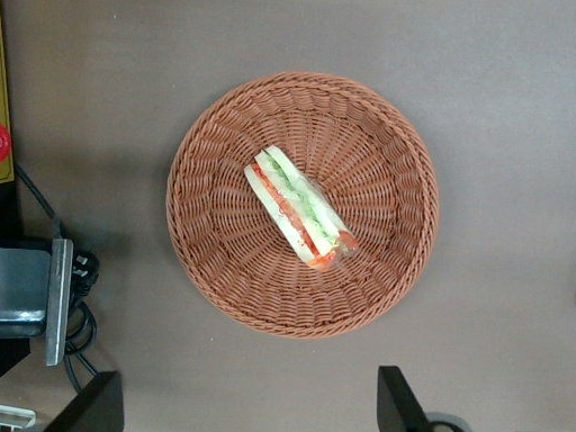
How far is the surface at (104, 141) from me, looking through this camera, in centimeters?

52.5 centimeters

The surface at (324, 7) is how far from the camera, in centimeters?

47.4 centimeters

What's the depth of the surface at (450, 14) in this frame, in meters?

0.465 meters

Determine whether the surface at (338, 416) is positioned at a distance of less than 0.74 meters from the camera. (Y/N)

Y

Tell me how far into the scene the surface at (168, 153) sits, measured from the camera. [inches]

20.6 inches

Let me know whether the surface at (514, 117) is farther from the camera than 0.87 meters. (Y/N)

N

